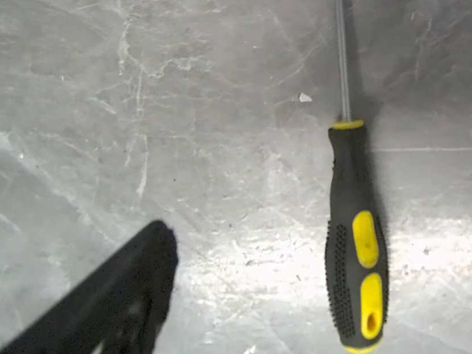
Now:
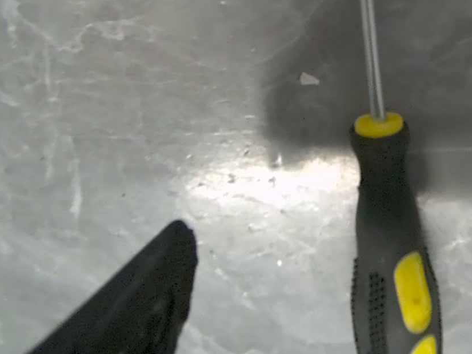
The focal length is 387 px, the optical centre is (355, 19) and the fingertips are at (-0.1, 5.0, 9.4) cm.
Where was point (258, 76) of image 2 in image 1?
[272, 95]
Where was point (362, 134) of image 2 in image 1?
[335, 128]
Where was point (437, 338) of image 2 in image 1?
[383, 277]
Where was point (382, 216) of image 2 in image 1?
[346, 183]
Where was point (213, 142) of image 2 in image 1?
[239, 141]
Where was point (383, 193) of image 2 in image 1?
[349, 168]
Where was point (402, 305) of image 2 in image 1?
[357, 246]
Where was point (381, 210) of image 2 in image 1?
[346, 179]
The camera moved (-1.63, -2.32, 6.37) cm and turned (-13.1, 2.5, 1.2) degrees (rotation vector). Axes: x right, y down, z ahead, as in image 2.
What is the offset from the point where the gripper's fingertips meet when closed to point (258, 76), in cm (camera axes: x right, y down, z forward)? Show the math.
Match in image 1: (272, 95)
Lens distortion: small
Without the rotation = (272, 95) rotated by (13.1, -2.5, -1.2) degrees = (257, 8)
Shift in y = 8 − 76 = -68 px
Pixels from centre = 8 − 19 = -11 px
Depth = (focal length × move down − pixels from centre × move ahead) / shift = (387 × (-2.32) − (-11) × 6.37) / (-68) = (-897.84 − (-70.07)) / (-68) = -827.77 / (-68) = 12.2 cm
Right of the camera = (x − centre x) × depth / focal length = (258 − 355) × 12.2 / 387 = -3.1 cm
Down from the camera = (y − centre y) × depth / focal length = (76 − 19) × 12.2 / 387 = 1.8 cm
Offset = (right, down, depth) − fingertips = (-3.1, 1.8, 12.2) − (-0.1, 5.0, 9.4) = (-3.0, -3.2, 2.8) cm
Between the fingers? no
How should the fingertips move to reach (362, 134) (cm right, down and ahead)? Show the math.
Match in image 1: (335, 128)
Lens distortion: small
Without the rotation = (335, 128) rotated by (13.1, -2.5, -1.2) degrees = (320, 38)
Shift in y = 38 − 134 = -96 px
Pixels from centre = 38 − 19 = 19 px
Depth = (focal length × move down − pixels from centre × move ahead) / shift = (387 × (-2.32) − 19 × 6.37) / (-96) = (-897.84 − 121.03) / (-96) = -1018.87 / (-96) = 10.6 cm
Right of the camera ≈ 0.2 cm
Down from the camera ≈ 3.0 cm
Offset = (right, down, depth) − fingertips = (0.2, 3.0, 10.6) − (-0.1, 5.0, 9.4) = (0.3, -2.0, 1.2) cm
Between the fingers? no
